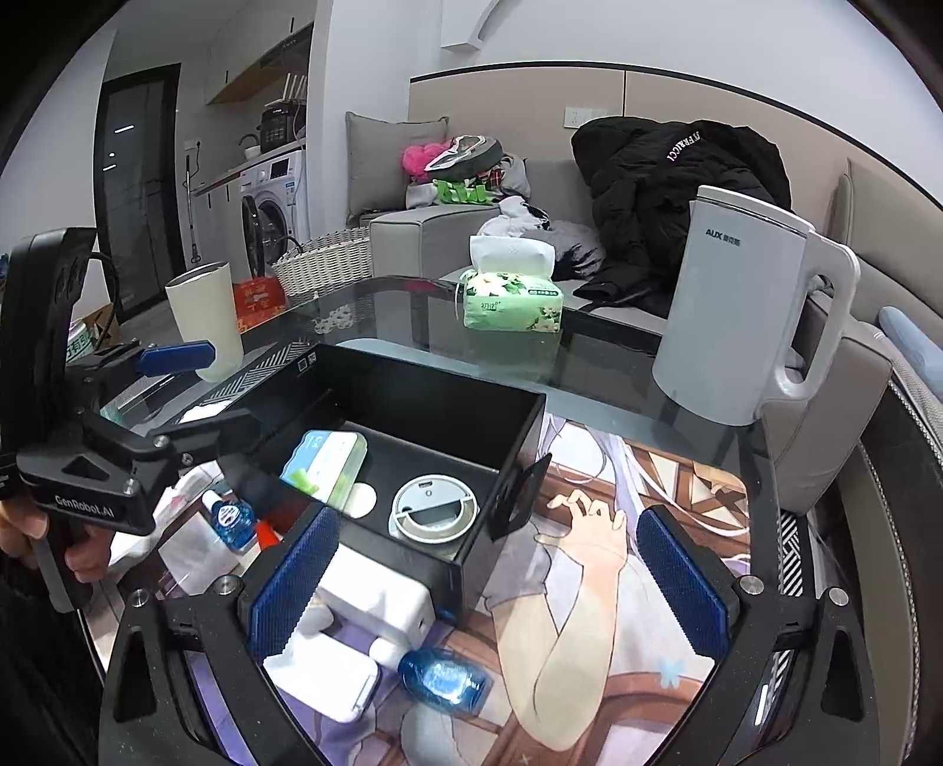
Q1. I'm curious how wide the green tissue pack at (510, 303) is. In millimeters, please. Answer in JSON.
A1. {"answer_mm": 124}

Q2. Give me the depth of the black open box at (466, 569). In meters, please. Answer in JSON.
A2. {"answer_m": 0.126}

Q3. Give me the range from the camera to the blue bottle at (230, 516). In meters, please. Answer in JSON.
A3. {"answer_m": 0.182}

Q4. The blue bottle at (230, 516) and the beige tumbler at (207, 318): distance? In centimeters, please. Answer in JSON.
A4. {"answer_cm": 24.7}

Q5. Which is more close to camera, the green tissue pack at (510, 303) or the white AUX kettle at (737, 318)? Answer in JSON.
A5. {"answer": "white AUX kettle"}

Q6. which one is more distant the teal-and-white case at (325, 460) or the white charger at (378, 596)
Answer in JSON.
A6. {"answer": "teal-and-white case"}

